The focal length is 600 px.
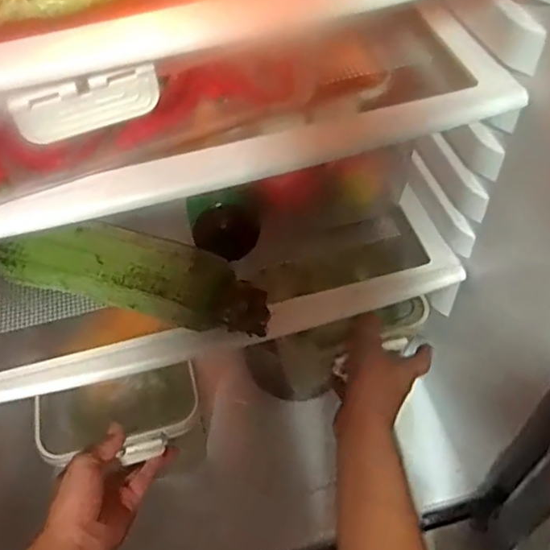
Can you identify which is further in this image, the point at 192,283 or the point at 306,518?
the point at 306,518

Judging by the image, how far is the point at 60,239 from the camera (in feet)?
1.547

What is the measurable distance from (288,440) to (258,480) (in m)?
0.052

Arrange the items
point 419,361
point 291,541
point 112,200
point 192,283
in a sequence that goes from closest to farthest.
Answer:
1. point 112,200
2. point 192,283
3. point 419,361
4. point 291,541

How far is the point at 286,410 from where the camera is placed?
701mm

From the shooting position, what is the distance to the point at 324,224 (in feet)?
1.820

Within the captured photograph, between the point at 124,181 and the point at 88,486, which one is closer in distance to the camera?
the point at 124,181

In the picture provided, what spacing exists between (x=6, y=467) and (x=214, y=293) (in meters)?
0.257

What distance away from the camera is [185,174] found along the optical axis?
341 millimetres

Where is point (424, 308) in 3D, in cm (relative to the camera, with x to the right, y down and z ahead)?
(13.7, 2.7, 58.2)

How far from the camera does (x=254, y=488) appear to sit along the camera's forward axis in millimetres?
667

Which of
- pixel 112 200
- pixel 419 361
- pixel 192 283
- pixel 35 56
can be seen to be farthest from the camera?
pixel 419 361

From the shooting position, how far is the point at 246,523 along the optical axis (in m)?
0.654

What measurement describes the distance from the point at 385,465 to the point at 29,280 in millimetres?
307

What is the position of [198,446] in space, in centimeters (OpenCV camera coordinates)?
(-8.5, 17.9, 68.1)

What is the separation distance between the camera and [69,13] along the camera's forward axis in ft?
0.862

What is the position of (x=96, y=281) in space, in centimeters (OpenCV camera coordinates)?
(-14.2, 0.3, 46.9)

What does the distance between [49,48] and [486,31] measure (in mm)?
258

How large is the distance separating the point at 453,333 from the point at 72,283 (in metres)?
0.384

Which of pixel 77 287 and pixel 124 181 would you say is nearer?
pixel 124 181

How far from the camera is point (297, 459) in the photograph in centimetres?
67.9

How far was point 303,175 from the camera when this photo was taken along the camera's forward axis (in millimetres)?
486

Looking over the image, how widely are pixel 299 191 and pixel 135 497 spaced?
29.9 centimetres
